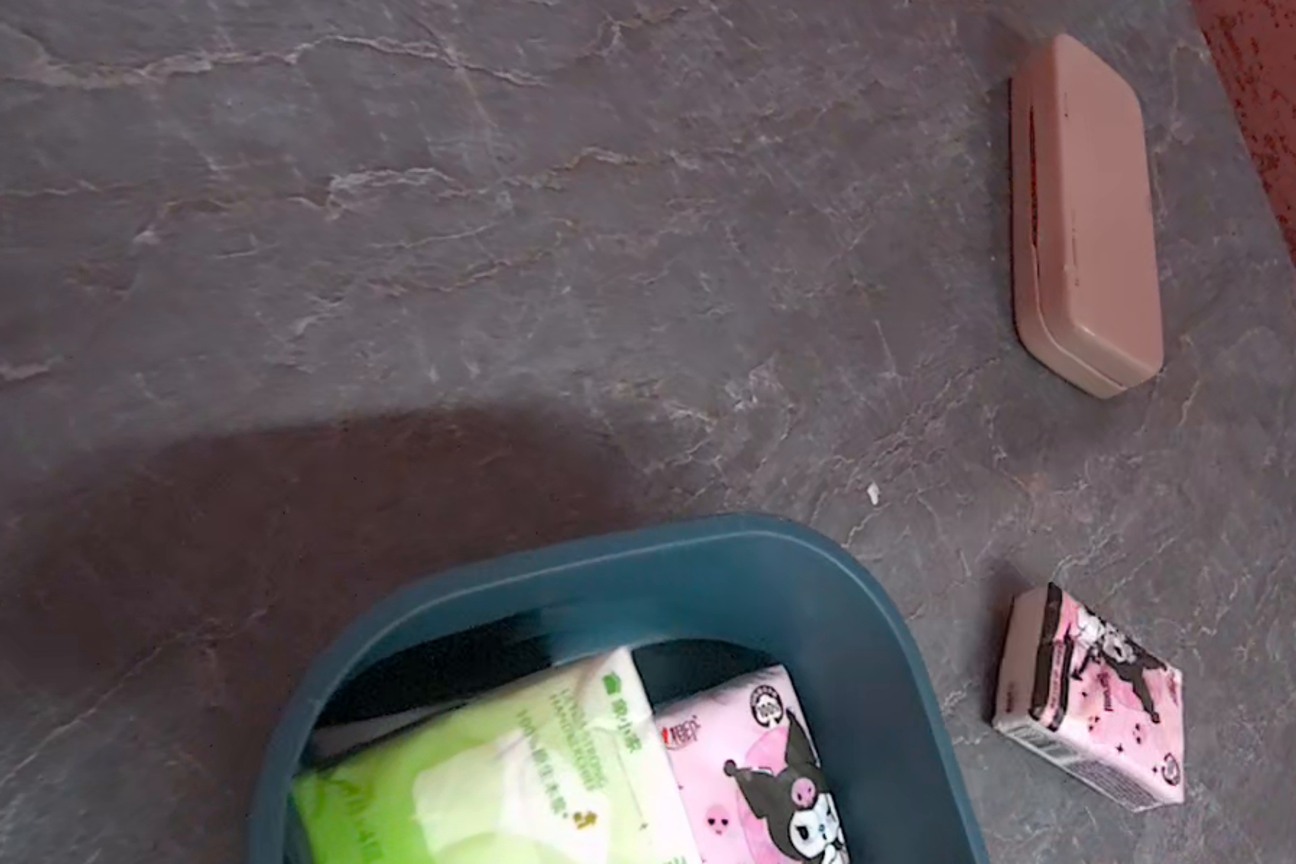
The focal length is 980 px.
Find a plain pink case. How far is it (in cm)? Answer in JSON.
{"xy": [1087, 320], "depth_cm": 41.7}
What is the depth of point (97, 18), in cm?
24.2
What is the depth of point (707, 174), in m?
0.351
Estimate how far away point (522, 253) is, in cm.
29.6
